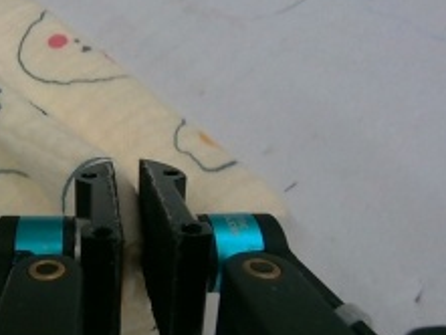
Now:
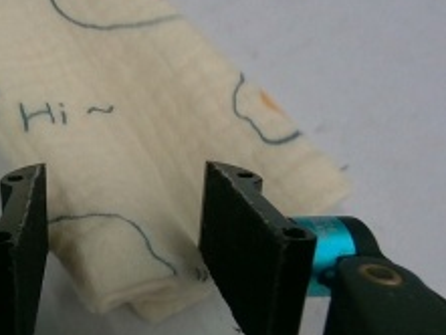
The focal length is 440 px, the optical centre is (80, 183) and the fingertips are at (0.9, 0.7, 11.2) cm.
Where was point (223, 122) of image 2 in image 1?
[166, 155]
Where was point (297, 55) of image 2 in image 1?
[241, 84]
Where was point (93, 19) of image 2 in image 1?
[56, 76]
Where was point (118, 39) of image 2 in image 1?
[76, 91]
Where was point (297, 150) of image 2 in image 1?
[234, 175]
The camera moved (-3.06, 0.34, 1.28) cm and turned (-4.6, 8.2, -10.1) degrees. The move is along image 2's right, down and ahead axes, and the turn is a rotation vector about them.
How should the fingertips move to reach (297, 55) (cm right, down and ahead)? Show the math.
Same point in image 1: (241, 84)
Lens distortion: small
With the camera's turn undone = (241, 84) rotated by (4.6, -8.2, 10.1) degrees = (193, 75)
Disparity in x = 193 - 297 = -104 px
Pixels from centre = 193 - 80 = 113 px
Depth = (focal length * move right - pixels from centre * move ahead) / disparity = (440 * (-3.06) - 113 * 1.28) / (-104) = (-1346.4 - 144.64) / (-104) = -1491.04 / (-104) = 14.3 cm
Right of the camera = (x - centre x) * depth / focal length = (297 - 80) * 14.3 / 440 = 7.1 cm
Down from the camera = (y - centre y) * depth / focal length = (55 - 183) * 14.3 / 440 = -4.2 cm
Offset = (right, down, depth) - fingertips = (7.1, -4.2, 14.3) - (0.9, 0.7, 11.2) = (6.2, -4.9, 3.1) cm
Would closing now pinch that exact spot? no
